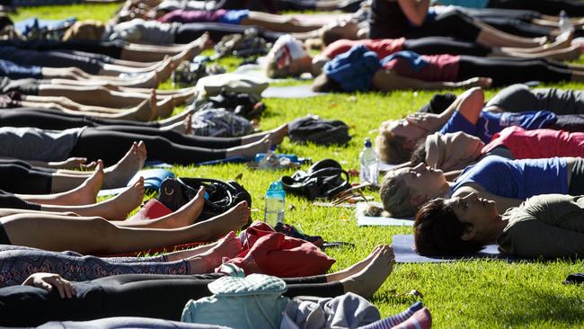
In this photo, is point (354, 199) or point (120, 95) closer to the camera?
point (354, 199)

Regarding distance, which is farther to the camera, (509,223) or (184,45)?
(184,45)

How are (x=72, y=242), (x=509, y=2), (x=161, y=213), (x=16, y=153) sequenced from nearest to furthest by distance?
(x=72, y=242)
(x=161, y=213)
(x=16, y=153)
(x=509, y=2)

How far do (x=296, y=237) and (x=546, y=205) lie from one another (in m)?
1.50

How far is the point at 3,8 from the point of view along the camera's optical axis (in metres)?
43.1

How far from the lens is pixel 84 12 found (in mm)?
42844

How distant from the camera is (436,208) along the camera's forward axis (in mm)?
13328

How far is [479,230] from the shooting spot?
13.4 m

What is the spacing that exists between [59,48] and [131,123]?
8.46 m

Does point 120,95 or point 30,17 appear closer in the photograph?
point 120,95

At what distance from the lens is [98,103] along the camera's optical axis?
2225cm

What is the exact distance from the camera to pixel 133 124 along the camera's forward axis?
63.4 feet

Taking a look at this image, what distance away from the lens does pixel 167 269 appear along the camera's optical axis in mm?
11414

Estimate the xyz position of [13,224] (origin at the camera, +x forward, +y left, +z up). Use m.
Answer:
(11.72, 1.48, -0.32)

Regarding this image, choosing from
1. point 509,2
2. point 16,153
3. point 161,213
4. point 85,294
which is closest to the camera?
point 85,294

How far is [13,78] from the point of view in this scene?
78.1 ft

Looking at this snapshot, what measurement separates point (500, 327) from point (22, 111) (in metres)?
9.34

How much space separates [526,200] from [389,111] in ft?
28.1

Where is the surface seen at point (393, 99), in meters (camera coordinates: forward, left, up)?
(23.95, -1.10, 0.71)

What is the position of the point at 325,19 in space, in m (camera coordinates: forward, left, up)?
(35.19, -0.54, 2.32)

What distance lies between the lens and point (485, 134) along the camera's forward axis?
1764cm

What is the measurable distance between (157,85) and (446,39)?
3986mm

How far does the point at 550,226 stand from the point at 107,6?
31.7m
